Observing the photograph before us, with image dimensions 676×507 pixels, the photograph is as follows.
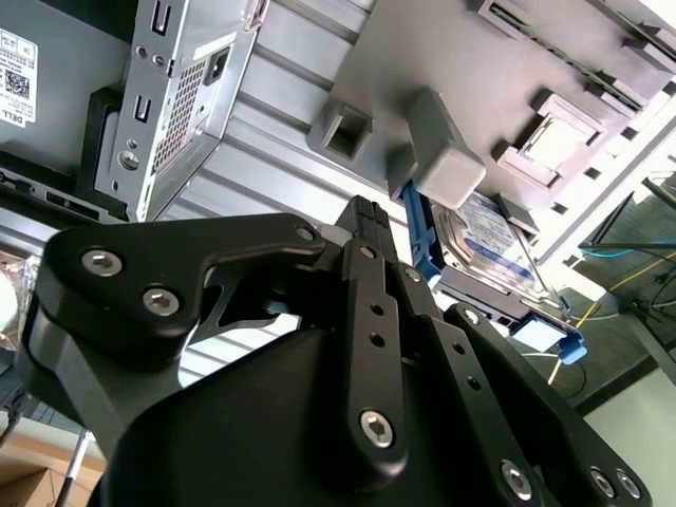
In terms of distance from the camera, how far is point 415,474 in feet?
0.221

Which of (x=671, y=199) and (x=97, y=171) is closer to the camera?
(x=97, y=171)

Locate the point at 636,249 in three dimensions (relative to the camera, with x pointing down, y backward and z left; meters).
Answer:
(-0.005, -1.268, -0.919)

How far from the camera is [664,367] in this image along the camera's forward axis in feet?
3.990

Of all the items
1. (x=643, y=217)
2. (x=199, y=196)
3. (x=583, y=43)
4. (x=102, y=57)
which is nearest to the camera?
(x=102, y=57)

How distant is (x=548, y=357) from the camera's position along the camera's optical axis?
1.531 meters

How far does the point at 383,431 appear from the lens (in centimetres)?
6.5

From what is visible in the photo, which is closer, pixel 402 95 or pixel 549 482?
pixel 549 482

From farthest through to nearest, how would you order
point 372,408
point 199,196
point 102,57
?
point 199,196
point 102,57
point 372,408

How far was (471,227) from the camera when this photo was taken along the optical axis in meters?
0.289

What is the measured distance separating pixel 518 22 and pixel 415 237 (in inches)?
6.31

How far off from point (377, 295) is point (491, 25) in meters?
0.281

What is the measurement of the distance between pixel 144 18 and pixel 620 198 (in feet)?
1.293

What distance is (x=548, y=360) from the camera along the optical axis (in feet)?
5.062

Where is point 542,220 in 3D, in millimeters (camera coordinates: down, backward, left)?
(-29, -389, -192)

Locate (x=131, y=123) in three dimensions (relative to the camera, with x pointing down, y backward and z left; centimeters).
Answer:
(-5.6, -18.1, 8.9)

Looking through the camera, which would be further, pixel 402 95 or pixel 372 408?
pixel 402 95

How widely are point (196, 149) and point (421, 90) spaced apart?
180 millimetres

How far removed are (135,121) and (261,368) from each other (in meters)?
0.151

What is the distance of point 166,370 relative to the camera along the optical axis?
0.241 ft

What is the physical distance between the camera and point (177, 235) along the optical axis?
0.295 feet

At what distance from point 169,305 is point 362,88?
29.5cm

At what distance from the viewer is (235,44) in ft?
1.002
